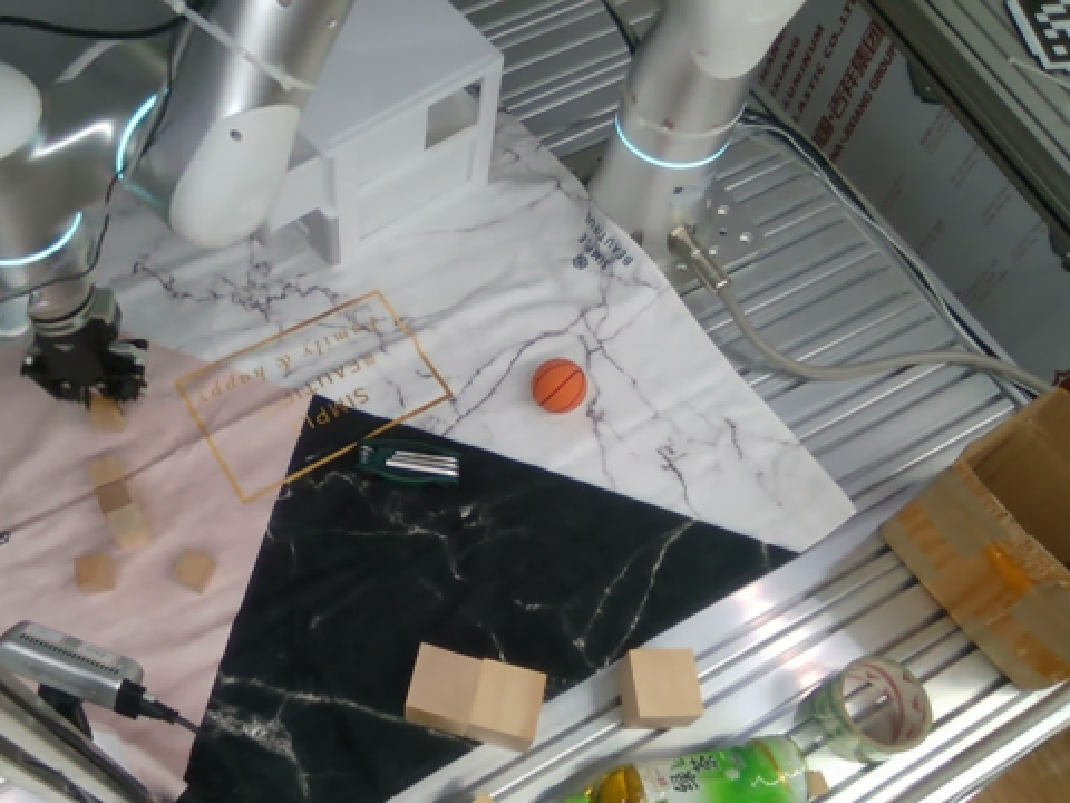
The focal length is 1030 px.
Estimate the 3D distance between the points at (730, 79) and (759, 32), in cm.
5.7
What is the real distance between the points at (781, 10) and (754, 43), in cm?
3.7
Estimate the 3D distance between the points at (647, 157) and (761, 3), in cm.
21.5
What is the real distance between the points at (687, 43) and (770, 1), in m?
0.078
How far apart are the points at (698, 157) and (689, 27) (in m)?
0.176
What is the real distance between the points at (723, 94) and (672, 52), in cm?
7.1
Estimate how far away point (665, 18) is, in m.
0.960
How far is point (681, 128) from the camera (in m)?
1.035
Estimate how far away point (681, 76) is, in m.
0.983
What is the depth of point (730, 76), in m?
0.978
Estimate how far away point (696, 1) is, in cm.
89.5
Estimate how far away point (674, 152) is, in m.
1.065
